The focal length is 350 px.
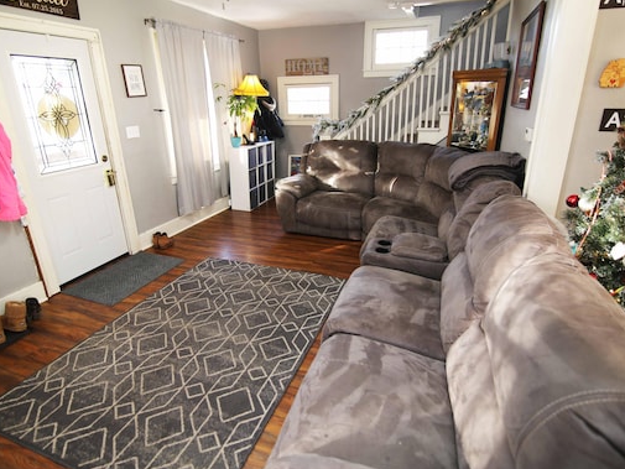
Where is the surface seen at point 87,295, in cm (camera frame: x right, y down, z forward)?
(-186, 50, 289)

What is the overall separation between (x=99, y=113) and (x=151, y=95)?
0.65 m

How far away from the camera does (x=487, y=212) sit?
1690 mm

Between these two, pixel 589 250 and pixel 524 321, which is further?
pixel 589 250

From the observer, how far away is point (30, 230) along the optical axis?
2667mm

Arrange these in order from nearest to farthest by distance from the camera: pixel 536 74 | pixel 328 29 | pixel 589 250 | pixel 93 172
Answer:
pixel 589 250 → pixel 536 74 → pixel 93 172 → pixel 328 29

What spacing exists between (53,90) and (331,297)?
9.16ft

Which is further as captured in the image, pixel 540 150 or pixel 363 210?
pixel 363 210

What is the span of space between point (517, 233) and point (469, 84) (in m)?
2.51

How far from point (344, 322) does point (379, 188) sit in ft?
8.37

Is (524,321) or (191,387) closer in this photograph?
(524,321)

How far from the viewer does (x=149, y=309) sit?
2.67 meters

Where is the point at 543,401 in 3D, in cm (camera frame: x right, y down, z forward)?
(46, 33, 71)

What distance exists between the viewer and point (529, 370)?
799mm

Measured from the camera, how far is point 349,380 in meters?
1.35

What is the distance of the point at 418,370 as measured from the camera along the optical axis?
141 cm

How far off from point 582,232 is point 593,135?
0.81m

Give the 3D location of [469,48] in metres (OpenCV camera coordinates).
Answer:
(1.76, -2.08, 3.85)

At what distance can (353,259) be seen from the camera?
11.4ft

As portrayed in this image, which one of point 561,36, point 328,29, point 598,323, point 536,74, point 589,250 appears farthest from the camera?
point 328,29

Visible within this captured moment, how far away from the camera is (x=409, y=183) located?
12.4ft

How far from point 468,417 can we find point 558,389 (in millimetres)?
436

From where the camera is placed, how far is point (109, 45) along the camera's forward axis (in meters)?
3.09
